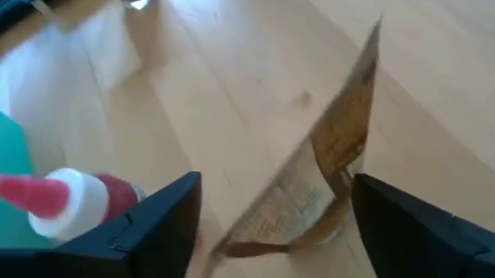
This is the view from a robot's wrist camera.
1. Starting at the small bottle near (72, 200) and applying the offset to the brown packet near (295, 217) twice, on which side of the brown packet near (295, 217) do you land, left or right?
Right
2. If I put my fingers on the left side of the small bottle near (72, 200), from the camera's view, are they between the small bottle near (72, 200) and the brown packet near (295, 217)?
No
